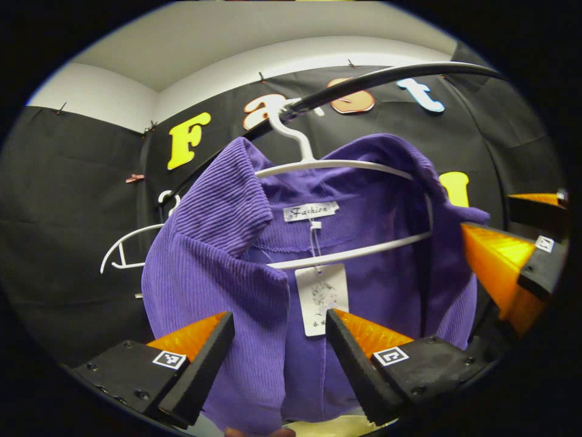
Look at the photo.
the camera and the point at [433, 248] more than 6.1 cm apart?
A. Yes
B. No
A
What distance separates the point at [367, 119] from the camera?
A. 41.6 cm
B. 65.0 cm
B
Quick one: depth of the point at [215, 318]?
A. 11.4 cm
B. 7.0 cm
A
How far away does the point at [204, 195] sit from the point where this was shot?
A. 7.3 cm
B. 30.4 cm
C. 14.9 cm
C
Depth of the point at [233, 257] from the viewer?
A. 20.9 cm
B. 14.2 cm
B
What's the distance between the point at [217, 326] and the point at [233, 257]?
A. 2.9 cm
B. 12.9 cm
C. 1.4 cm
D. 6.2 cm
D
Need depth of the point at [377, 136] from the camera.
A. 15.8 cm
B. 22.3 cm
A
